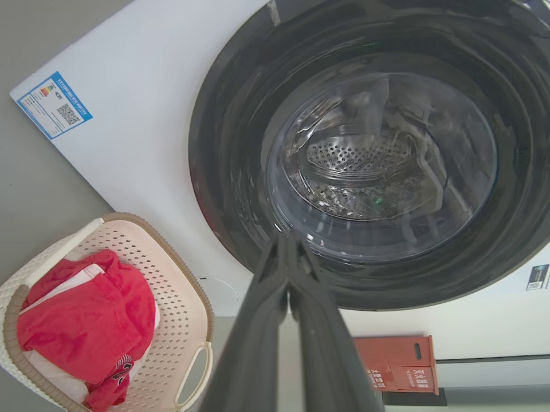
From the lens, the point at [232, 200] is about 405 millimeters away.
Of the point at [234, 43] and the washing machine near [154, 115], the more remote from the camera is the washing machine near [154, 115].
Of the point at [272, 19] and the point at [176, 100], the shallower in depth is the point at [272, 19].
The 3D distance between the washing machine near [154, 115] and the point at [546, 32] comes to 430 millimeters.
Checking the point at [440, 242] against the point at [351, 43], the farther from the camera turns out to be the point at [440, 242].
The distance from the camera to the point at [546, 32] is 228 millimeters.
